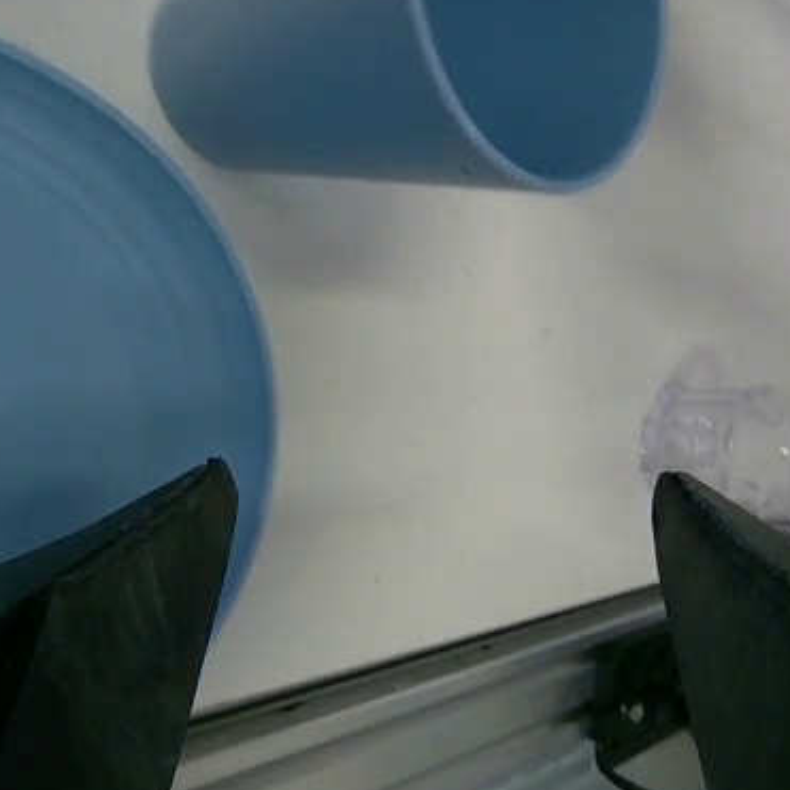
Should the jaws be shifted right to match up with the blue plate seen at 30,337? No
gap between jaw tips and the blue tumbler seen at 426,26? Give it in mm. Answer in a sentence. Measured from the fingertips, the blue tumbler seen at 426,26 is 83 mm away.
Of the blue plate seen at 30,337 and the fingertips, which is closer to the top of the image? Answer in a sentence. The blue plate seen at 30,337 is nearer the top of the image than the fingertips.
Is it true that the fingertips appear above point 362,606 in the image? Yes.
